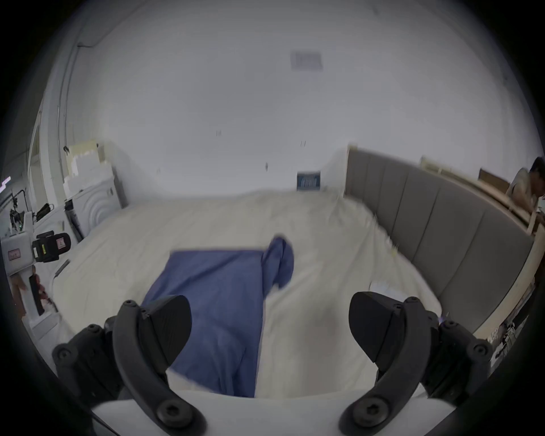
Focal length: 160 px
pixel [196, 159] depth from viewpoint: 113.0 centimeters
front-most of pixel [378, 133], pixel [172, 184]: pixel [378, 133]
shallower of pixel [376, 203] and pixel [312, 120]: pixel [376, 203]
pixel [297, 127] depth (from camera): 100.6 centimeters
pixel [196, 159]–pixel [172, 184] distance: 33.8 centimeters
